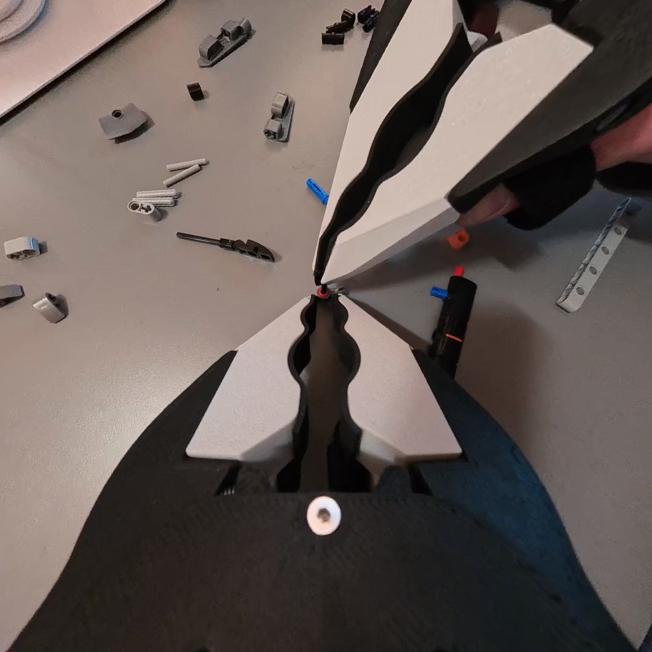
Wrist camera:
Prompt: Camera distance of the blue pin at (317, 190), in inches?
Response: about 6.5 inches

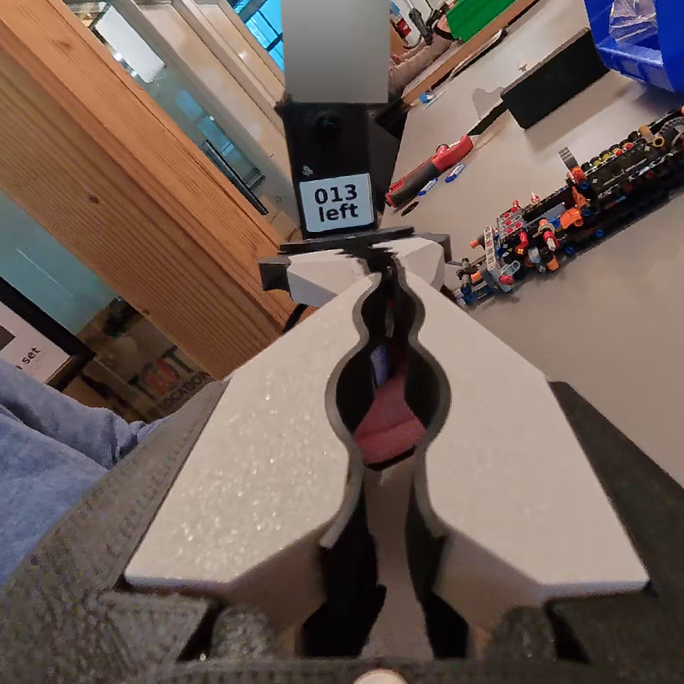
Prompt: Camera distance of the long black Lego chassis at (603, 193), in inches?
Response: about 15.1 inches

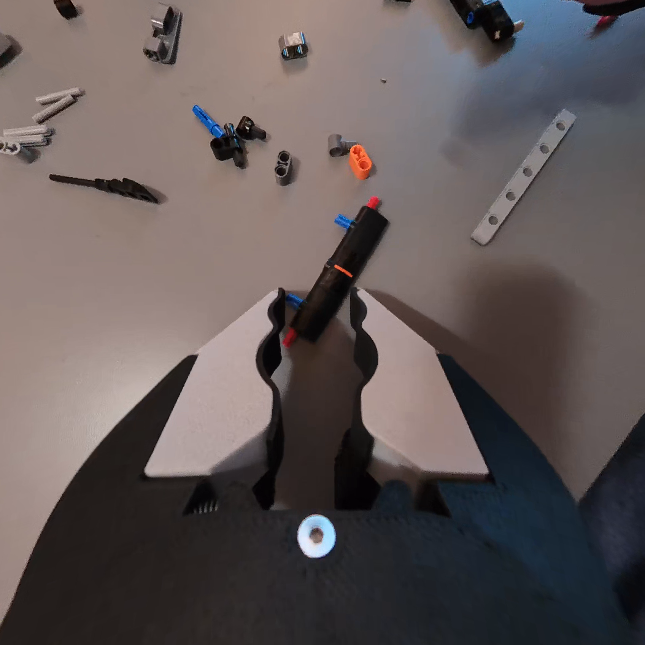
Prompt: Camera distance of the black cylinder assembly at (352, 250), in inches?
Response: about 5.9 inches

